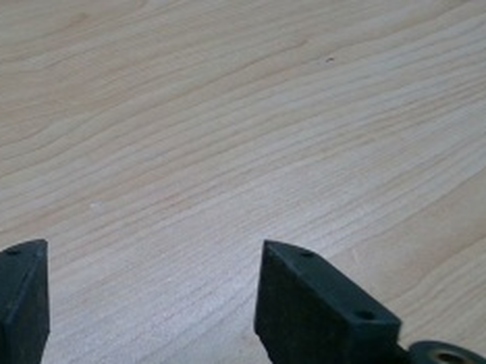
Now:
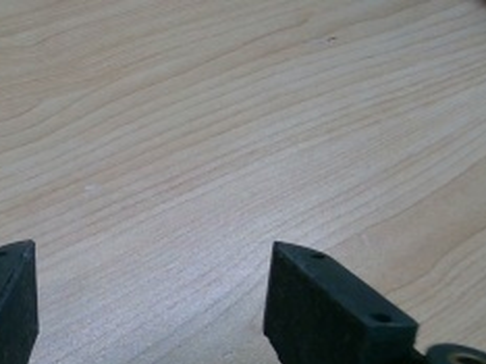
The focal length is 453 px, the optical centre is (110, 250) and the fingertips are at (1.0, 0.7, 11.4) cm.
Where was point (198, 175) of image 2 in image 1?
[197, 193]
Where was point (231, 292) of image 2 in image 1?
[225, 304]
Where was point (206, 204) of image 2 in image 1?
[204, 221]
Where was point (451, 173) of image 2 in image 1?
[441, 190]
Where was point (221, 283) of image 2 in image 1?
[215, 296]
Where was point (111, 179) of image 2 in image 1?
[115, 197]
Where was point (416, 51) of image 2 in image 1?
[412, 71]
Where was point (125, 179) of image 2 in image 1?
[128, 197]
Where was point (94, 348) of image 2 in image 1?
[96, 356]
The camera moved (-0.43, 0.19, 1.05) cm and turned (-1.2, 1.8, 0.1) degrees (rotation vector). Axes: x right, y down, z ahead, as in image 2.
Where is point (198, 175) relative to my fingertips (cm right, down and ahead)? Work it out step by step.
In image 1: (197, 193)
Lens distortion: small
Without the rotation = (197, 193) rotated by (1.2, -1.8, -0.1) degrees = (182, 184)
Disparity in x = 182 − 198 = -16 px
Pixels from centre = 182 − 110 = 72 px
Depth = (focal length × move right − pixels from centre × move ahead) / disparity = (453 × (-0.43) − 72 × 1.05) / (-16) = (-194.79 − 75.6) / (-16) = -270.39 / (-16) = 16.9 cm
Right of the camera = (x − centre x) × depth / focal length = (198 − 110) × 16.9 / 453 = 3.3 cm
Down from the camera = (y − centre y) × depth / focal length = (175 − 250) × 16.9 / 453 = -2.8 cm
Offset = (right, down, depth) − fingertips = (3.3, -2.8, 16.9) − (1.0, 0.7, 11.4) = (2.3, -3.5, 5.5) cm
Between the fingers? no
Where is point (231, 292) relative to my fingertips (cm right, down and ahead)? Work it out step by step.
In image 1: (225, 304)
Lens distortion: small
Without the rotation = (225, 304) rotated by (1.2, -1.8, -0.1) degrees = (210, 294)
Disparity in x = 210 − 231 = -21 px
Pixels from centre = 210 − 110 = 100 px
Depth = (focal length × move right − pixels from centre × move ahead) / disparity = (453 × (-0.43) − 100 × 1.05) / (-21) = (-194.79 − 105) / (-21) = -299.79 / (-21) = 14.3 cm
Right of the camera = (x − centre x) × depth / focal length = (231 − 110) × 14.3 / 453 = 3.8 cm
Down from the camera = (y − centre y) × depth / focal length = (292 − 250) × 14.3 / 453 = 1.3 cm
Offset = (right, down, depth) − fingertips = (3.8, 1.3, 14.3) − (1.0, 0.7, 11.4) = (2.8, 0.6, 2.9) cm
Between the fingers? no
